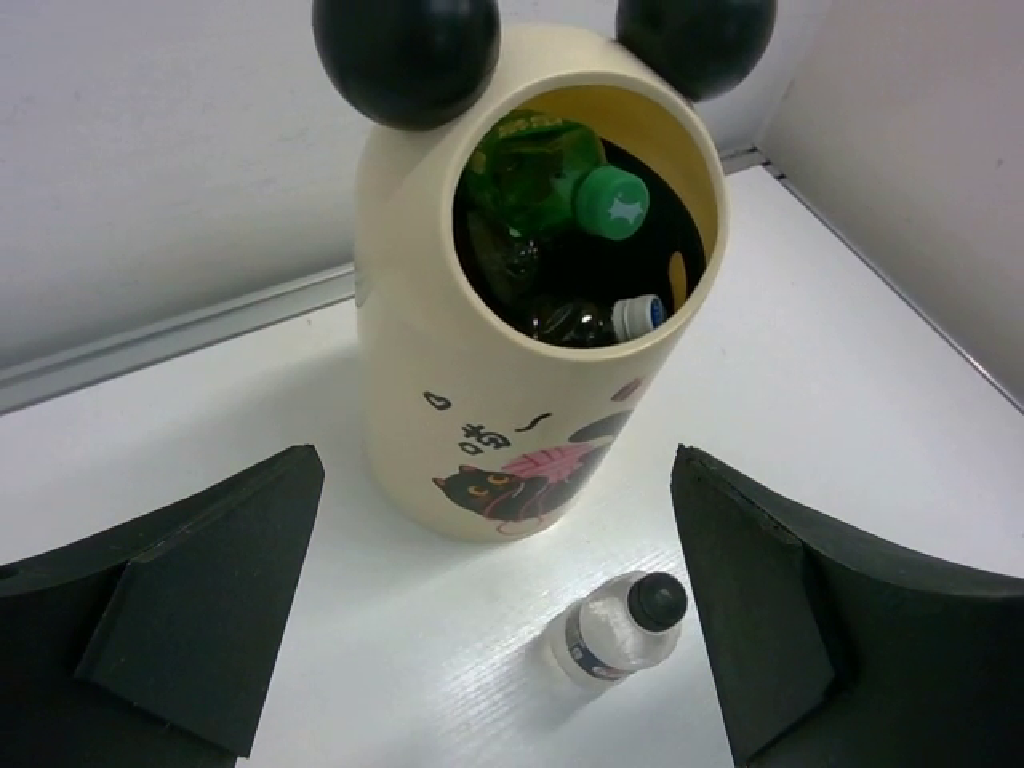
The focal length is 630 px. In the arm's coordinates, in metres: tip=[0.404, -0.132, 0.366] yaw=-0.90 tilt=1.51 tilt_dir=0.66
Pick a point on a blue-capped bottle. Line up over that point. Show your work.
Blue-capped bottle: at (639, 314)
Where the gripper would land: (433, 714)
Gap right in the picture ≈ 0.095 m
Gap up in the picture ≈ 0.167 m
Picture right, in the arm's axes = (cos(yaw), sin(yaw)) = (cos(-0.90), sin(-0.90)) = (0.622, -0.783)
Picture up, in the arm's axes = (-sin(yaw), cos(yaw)) = (0.783, 0.622)
Move = gap right × picture right + gap up × picture up = 0.095 × (0.622, -0.783) + 0.167 × (0.783, 0.622) = (0.190, 0.029) m
New position = tip + move = (0.404, -0.132) + (0.190, 0.029) = (0.594, -0.103) m
Distance to move = √(0.190² + 0.029²) = 0.192 m
Lined up before moving (within 0.02 m)? 0.192 ≥ 0.02, so no
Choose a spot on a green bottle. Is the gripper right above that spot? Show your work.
Green bottle: at (536, 168)
Where the gripper would land: (433, 714)
Gap right in the picture ≈ 0.025 m
Gap up in the picture ≈ 0.192 m
Picture right, in the arm's axes = (cos(yaw), sin(yaw)) = (cos(-0.90), sin(-0.90)) = (0.622, -0.783)
Picture up, in the arm's axes = (-sin(yaw), cos(yaw)) = (0.783, 0.622)
Move = gap right × picture right + gap up × picture up = 0.025 × (0.622, -0.783) + 0.192 × (0.783, 0.622) = (0.166, 0.100) m
New position = tip + move = (0.404, -0.132) + (0.166, 0.100) = (0.570, -0.032) m
Distance to move = √(0.166² + 0.100²) = 0.194 m
Lined up (within 0.02 m)? 0.194 ≥ 0.02, so no
